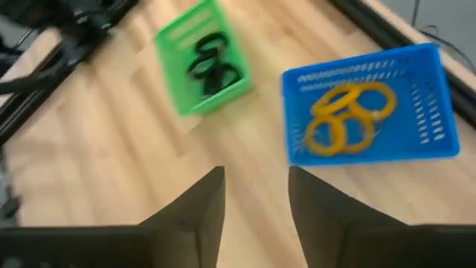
Distance from the fingertips to the green basket seen at (175,51): 353 mm.
Ignoring sideways offset, the blue basket seen at (416,112) is ahead of the fingertips along the gripper's axis by 166 mm.
Relative to the jaws, the side-to-side position of the blue basket seen at (416,112) is 194 mm right.
